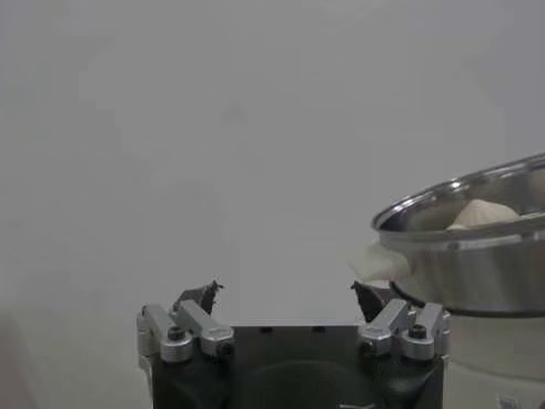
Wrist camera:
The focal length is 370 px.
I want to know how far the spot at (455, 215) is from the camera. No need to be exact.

19in.

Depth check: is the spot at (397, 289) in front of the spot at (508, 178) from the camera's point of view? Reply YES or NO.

YES.

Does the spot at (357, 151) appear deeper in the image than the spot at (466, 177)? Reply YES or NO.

YES.

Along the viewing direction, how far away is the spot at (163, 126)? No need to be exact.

25in.

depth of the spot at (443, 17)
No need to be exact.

26in.

